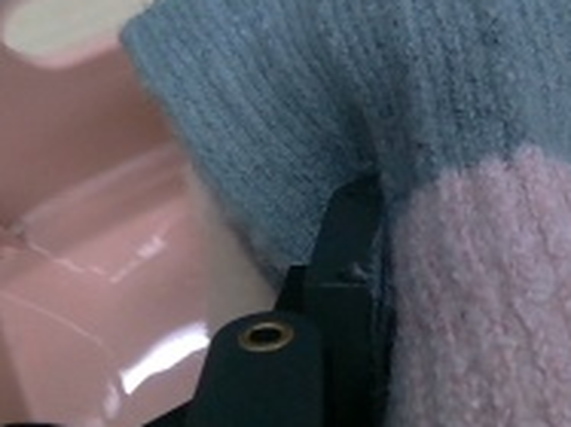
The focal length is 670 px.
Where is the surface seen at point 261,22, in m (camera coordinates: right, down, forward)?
(-0.004, -0.036, 0.126)

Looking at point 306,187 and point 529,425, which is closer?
point 529,425

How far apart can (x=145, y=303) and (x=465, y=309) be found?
0.16 meters

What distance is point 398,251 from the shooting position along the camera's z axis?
85mm

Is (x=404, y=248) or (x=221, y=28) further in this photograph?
(x=221, y=28)

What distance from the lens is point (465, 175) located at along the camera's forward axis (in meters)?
0.09

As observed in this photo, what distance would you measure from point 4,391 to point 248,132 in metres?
0.13

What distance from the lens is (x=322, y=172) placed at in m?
0.12

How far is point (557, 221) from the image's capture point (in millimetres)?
78

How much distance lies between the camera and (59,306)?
225 mm

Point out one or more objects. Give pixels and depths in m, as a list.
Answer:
- knitted glove (453, 83): 0.091 m

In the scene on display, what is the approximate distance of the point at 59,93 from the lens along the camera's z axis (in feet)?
0.66

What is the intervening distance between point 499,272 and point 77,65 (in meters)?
0.15

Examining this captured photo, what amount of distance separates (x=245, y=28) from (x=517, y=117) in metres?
0.06

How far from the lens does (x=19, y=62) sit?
186 millimetres

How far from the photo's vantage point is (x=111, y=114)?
21.4cm

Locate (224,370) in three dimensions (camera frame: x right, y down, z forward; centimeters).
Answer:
(-0.6, 1.6, 7.0)
